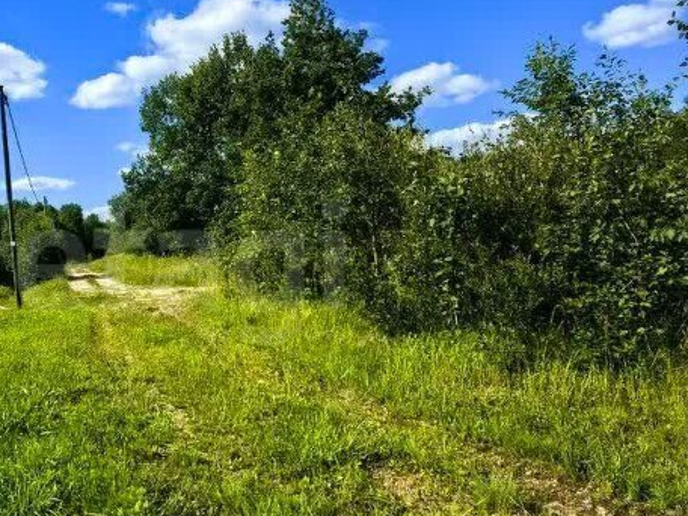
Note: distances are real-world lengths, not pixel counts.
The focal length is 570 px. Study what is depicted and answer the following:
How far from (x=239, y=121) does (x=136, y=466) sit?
97.9 feet

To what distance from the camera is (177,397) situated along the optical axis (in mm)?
6424

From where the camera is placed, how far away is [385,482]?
448 cm

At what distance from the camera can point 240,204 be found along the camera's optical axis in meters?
18.0

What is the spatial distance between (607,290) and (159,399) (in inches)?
196

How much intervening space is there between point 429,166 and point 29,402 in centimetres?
717

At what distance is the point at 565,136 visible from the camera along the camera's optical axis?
869 cm

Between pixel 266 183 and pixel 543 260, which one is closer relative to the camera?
pixel 543 260

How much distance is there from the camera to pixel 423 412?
6.12 m

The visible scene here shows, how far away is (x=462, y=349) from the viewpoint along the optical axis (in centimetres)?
771

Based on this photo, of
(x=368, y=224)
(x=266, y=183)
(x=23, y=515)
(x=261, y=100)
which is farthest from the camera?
(x=261, y=100)

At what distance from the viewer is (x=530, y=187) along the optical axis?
822 centimetres

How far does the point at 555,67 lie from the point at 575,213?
29.8 feet

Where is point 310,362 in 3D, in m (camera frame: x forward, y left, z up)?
(8.11, 0.55, -1.49)

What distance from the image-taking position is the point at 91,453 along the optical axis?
4.30 metres

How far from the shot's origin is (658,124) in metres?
7.81

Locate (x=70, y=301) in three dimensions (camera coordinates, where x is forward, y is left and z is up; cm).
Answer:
(1834, 962, -142)

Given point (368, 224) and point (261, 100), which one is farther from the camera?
point (261, 100)

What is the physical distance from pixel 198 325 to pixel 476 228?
646 centimetres

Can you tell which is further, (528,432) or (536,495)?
(528,432)

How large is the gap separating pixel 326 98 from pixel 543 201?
836 inches

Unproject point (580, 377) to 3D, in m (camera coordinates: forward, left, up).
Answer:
(6.61, -2.25, -1.28)

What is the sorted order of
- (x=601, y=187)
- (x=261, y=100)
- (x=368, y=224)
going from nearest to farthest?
1. (x=601, y=187)
2. (x=368, y=224)
3. (x=261, y=100)
